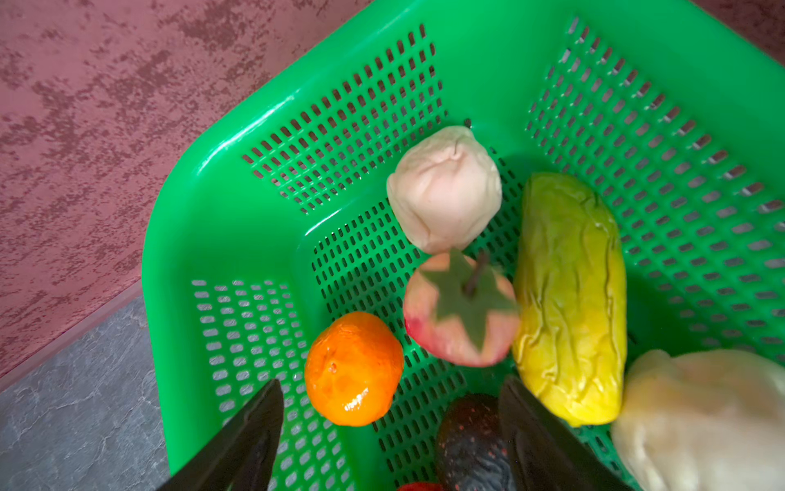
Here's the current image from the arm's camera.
[request] How far from the tips of my gripper is the larger cream fruit at (x=700, y=416)? Round it.
[reply] 11 centimeters
[request] How far from the tips of my gripper is the yellow-green mango? Round it.
[reply] 10 centimeters
[request] How far from the tips of my gripper is the small cream bumpy fruit at (x=444, y=189)? Round it.
[reply] 10 centimeters
[request] How far from the tips of my gripper is the dark avocado? Round it.
[reply] 6 centimeters
